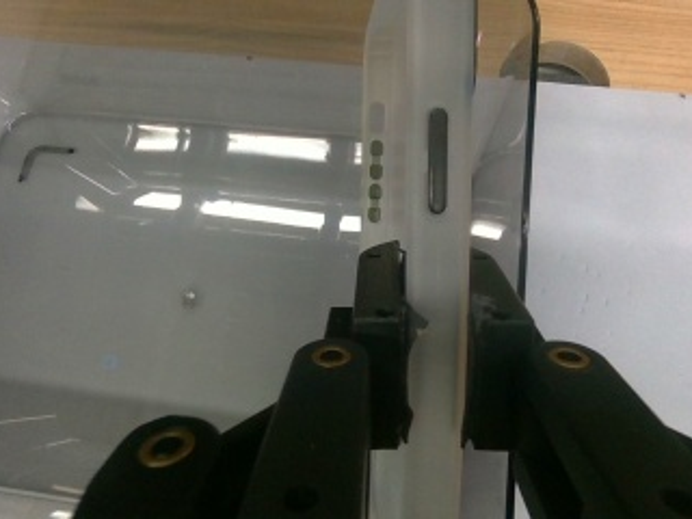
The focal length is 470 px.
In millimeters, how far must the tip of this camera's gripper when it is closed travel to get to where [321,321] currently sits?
90

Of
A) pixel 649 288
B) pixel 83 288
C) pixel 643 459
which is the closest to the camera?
pixel 643 459

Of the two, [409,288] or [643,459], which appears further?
[409,288]

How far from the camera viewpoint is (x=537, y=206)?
0.196 meters

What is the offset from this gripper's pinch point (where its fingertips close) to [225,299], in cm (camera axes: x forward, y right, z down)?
(9.1, -6.6, 1.1)

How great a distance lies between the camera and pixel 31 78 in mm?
242

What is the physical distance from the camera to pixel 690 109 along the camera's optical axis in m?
0.198

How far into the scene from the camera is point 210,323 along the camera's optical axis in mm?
201

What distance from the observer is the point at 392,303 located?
0.268 feet

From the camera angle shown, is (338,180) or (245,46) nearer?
(338,180)

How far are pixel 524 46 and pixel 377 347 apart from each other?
0.085 meters

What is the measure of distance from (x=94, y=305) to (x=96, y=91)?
106mm

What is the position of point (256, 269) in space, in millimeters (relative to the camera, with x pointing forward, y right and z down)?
(204, -38, 4)

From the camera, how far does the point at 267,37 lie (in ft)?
0.778

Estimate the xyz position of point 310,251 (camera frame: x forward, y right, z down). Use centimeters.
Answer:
(20.3, -1.5, -0.3)

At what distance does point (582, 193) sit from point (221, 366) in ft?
0.552

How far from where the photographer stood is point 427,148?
0.071 metres

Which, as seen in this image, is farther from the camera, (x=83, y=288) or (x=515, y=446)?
(x=83, y=288)

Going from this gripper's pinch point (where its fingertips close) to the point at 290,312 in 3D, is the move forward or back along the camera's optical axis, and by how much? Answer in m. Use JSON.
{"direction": "forward", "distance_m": 0.086}

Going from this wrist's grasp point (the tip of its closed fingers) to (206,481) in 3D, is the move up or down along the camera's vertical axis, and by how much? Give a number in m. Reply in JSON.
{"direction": "down", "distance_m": 0.019}

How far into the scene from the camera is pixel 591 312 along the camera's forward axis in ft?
0.601

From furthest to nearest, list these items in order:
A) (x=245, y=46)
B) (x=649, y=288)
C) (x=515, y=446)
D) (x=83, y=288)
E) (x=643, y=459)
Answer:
(x=245, y=46)
(x=83, y=288)
(x=649, y=288)
(x=515, y=446)
(x=643, y=459)

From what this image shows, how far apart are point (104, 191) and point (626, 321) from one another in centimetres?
23.3

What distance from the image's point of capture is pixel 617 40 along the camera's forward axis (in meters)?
0.231

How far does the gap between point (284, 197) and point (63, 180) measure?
105mm

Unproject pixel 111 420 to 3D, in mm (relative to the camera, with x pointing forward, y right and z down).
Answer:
(197, -95, 66)
